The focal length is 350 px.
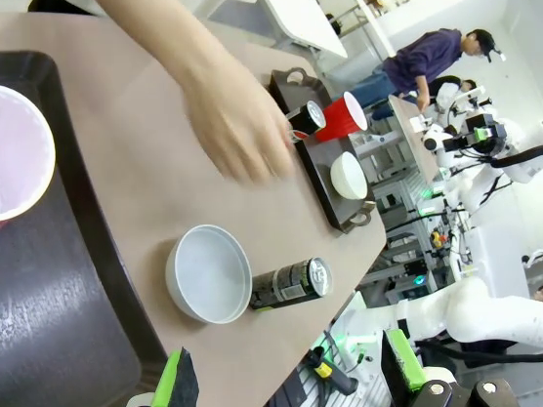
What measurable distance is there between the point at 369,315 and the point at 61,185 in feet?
2.71

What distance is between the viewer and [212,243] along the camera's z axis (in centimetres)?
42.8

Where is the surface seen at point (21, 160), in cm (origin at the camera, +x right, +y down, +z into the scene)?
(-19.3, -3.5, 22.6)

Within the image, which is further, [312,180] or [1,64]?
[312,180]

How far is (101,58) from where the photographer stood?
0.42 metres

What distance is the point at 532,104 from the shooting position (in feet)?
10.29

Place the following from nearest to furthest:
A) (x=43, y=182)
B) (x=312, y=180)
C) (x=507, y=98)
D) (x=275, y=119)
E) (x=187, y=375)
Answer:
(x=187, y=375) → (x=43, y=182) → (x=275, y=119) → (x=312, y=180) → (x=507, y=98)

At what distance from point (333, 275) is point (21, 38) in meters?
0.65

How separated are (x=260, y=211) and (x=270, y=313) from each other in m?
0.17

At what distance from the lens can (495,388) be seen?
0.08m

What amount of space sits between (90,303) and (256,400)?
0.857ft

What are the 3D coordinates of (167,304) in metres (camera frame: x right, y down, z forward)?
(-0.119, 0.115, 0.383)

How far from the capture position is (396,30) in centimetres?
307.0

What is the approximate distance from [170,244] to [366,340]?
668mm

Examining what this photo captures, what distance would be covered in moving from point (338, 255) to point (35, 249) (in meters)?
0.58

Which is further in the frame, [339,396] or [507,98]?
[507,98]

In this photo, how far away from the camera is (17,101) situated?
0.20 meters

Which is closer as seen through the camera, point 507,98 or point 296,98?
point 296,98

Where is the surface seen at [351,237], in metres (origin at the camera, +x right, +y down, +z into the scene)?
(0.183, 0.078, 0.796)

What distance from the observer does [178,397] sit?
102mm

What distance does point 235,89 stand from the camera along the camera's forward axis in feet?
1.07

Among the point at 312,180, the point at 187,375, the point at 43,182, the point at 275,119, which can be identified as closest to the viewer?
the point at 187,375

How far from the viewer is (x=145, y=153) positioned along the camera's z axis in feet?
1.43
